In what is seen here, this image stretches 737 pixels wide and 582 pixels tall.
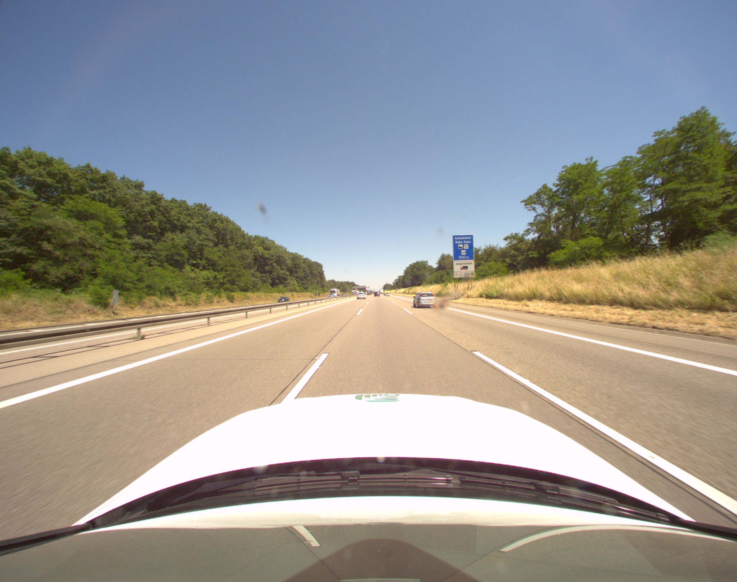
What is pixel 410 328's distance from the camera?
1129 cm

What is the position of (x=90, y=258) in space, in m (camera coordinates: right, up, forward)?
(-39.47, 4.28, 38.46)

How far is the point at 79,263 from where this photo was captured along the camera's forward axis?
33507 millimetres

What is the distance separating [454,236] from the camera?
38708mm

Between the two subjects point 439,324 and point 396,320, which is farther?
point 396,320

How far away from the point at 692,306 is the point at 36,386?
18775mm

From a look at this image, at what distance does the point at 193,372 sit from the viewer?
5.32 metres

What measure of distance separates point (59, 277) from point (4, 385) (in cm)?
3961

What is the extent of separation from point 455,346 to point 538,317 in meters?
9.93

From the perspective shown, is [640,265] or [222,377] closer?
[222,377]

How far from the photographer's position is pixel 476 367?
5425mm

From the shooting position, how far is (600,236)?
3704 centimetres

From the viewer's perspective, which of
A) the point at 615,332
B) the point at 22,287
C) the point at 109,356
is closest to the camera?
the point at 109,356

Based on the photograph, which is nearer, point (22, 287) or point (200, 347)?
point (200, 347)

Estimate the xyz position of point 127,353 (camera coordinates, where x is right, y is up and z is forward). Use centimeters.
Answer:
(-654, -168, 734)

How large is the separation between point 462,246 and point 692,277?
27.6m

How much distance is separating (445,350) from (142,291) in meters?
43.3

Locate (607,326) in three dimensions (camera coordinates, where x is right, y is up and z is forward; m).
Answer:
(9.43, -1.48, 11.13)

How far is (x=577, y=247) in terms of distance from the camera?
3569cm

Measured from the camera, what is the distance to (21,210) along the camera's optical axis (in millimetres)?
31008

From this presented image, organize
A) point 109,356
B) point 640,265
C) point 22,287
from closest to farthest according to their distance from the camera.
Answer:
point 109,356
point 640,265
point 22,287

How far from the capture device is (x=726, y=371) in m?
4.89

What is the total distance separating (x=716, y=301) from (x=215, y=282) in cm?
7485
